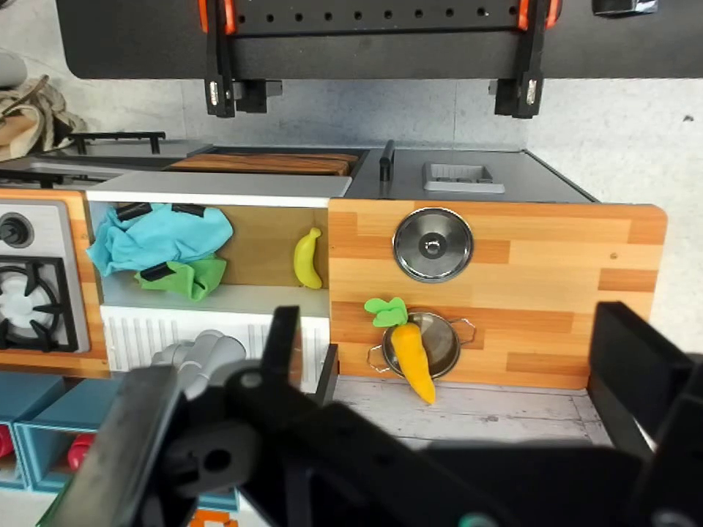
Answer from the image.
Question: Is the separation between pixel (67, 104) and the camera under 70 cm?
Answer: Nope.

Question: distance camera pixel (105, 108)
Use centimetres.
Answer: Approximately 123.5 cm.

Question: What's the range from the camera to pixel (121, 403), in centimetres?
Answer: Approximately 10.5 cm.

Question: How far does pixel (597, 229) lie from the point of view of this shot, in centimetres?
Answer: Approximately 61.4 cm.

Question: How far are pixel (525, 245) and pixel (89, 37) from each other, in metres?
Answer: Approximately 0.503 m.

